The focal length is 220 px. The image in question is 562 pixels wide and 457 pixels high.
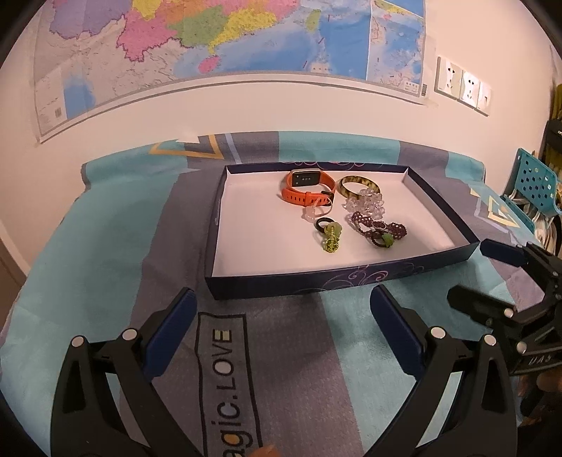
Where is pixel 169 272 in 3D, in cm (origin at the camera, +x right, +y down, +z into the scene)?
(-10.6, 4.3, 18.0)

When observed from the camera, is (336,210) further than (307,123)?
No

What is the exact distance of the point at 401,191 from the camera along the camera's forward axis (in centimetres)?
30.4

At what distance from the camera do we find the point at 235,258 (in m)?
0.197

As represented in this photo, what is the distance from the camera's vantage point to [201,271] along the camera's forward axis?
0.604 feet

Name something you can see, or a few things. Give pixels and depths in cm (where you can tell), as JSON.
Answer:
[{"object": "cloth", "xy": [116, 218], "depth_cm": 23.7}, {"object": "tray", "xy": [351, 280], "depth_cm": 16.7}, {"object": "orange watch", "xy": [306, 188]}, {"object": "mottled bangle", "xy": [358, 186]}, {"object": "purple beaded band", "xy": [378, 227]}, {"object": "yellow-green charm", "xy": [331, 239], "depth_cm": 21.0}]

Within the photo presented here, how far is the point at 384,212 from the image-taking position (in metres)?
0.252

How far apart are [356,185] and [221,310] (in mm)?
253

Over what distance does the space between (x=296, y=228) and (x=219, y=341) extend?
13.9cm

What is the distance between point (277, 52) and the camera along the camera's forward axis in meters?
0.269

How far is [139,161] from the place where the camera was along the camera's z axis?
1.082 feet

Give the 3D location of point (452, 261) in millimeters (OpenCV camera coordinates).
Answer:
(193, 39, 187)

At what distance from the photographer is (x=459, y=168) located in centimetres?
41.6

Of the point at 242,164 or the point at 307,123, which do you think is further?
the point at 307,123

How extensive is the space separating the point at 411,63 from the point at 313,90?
22.4 centimetres

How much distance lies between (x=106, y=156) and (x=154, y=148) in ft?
0.418

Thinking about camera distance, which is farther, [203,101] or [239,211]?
[203,101]

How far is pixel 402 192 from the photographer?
304 millimetres
